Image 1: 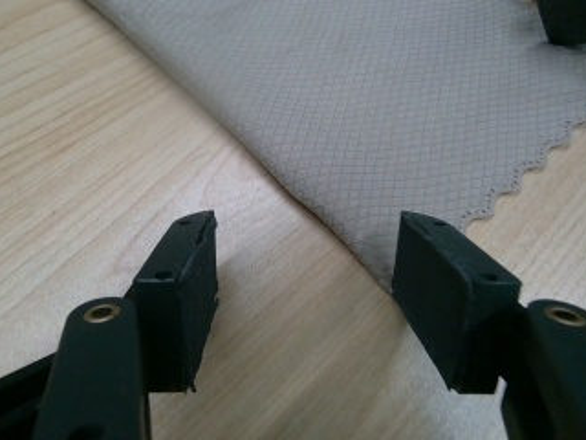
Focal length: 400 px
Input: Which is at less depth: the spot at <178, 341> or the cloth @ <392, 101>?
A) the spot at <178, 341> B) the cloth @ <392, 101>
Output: A
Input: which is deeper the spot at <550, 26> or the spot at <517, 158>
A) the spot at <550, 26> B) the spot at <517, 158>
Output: A
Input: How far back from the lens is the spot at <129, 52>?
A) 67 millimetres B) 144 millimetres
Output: B
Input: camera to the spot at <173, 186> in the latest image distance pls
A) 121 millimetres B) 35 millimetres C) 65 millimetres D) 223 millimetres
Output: A
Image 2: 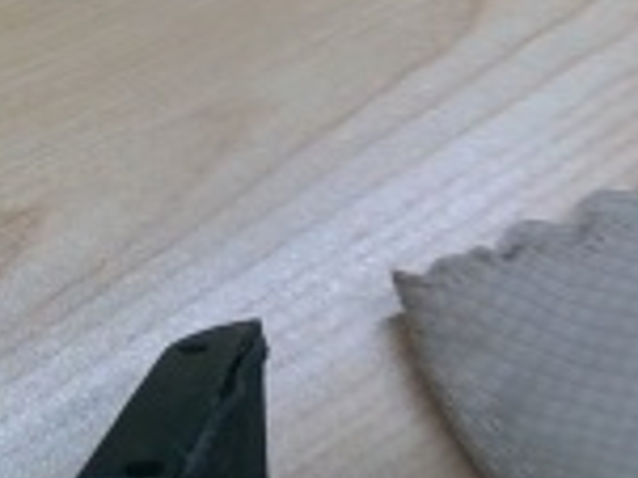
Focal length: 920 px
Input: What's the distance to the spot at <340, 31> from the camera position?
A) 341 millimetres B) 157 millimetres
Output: B
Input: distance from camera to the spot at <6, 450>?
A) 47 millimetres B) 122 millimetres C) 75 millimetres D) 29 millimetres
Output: B
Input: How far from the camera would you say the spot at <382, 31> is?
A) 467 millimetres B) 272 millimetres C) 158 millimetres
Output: C
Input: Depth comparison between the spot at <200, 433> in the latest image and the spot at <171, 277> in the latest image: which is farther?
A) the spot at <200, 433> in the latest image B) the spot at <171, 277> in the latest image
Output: B
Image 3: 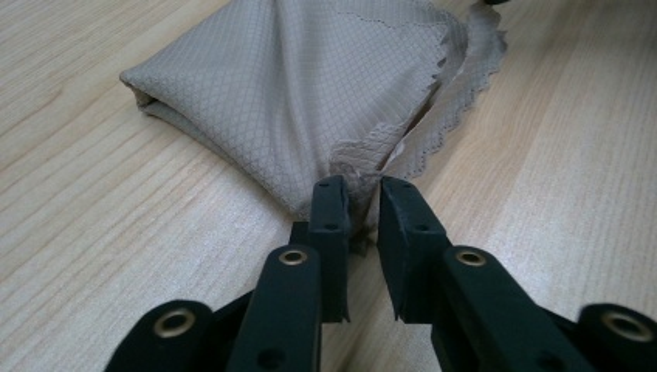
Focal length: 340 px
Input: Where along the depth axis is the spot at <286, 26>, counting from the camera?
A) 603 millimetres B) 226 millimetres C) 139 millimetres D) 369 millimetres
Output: C
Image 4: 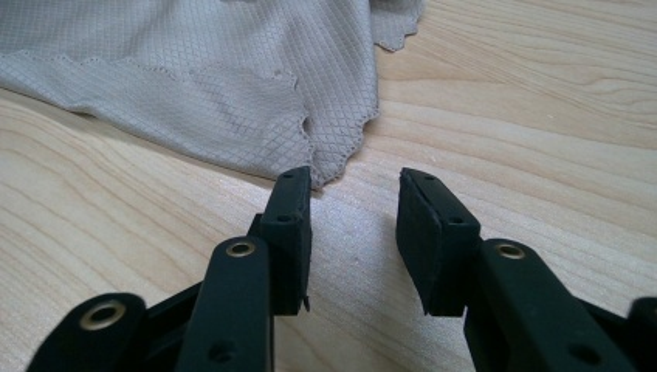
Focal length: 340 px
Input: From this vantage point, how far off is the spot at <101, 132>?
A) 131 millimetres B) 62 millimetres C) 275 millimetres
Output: A
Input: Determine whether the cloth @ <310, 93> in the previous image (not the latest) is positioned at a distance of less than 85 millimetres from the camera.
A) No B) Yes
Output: A
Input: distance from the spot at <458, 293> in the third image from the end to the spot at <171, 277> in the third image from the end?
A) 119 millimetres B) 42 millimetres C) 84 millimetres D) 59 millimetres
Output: B
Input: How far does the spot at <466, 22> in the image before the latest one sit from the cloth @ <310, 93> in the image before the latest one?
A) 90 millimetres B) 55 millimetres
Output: A
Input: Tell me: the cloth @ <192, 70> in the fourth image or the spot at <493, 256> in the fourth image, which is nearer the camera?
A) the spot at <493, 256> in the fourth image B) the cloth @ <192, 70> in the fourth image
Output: A
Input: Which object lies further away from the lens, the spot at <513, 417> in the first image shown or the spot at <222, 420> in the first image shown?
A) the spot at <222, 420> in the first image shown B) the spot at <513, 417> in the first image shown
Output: A
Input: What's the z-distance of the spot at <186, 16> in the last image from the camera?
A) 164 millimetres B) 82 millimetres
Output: A
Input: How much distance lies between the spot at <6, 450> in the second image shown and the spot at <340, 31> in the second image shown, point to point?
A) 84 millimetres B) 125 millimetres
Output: A
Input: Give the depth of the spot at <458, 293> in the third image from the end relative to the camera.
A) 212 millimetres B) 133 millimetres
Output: B
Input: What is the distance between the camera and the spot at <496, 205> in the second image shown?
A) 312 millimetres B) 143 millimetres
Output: B
